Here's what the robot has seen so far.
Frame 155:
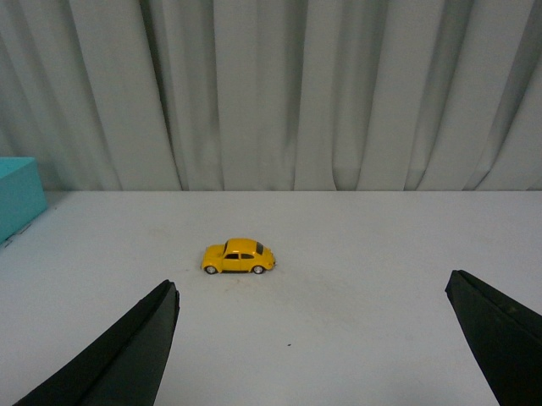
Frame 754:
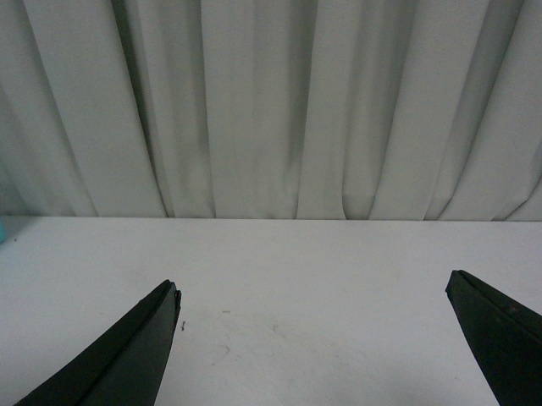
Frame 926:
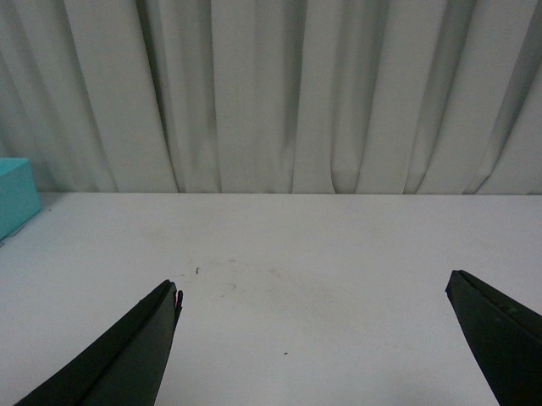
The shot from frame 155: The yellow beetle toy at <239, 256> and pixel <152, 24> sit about 38.0cm from each other.
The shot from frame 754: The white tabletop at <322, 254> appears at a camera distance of 52.7cm.
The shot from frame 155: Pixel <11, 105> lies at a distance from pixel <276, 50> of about 46.3cm.
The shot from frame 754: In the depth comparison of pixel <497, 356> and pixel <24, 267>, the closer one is pixel <497, 356>.
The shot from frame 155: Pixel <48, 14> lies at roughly 49.6cm from the camera.
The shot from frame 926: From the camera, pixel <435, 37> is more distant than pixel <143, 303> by 39.7cm.
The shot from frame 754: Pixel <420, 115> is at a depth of 46.0cm.
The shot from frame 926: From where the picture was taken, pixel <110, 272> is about 49.1cm away.
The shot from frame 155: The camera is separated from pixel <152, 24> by 51.6cm.
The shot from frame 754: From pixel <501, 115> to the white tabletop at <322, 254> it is 32.3cm.
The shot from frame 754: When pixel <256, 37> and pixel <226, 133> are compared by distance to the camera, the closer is pixel <256, 37>.
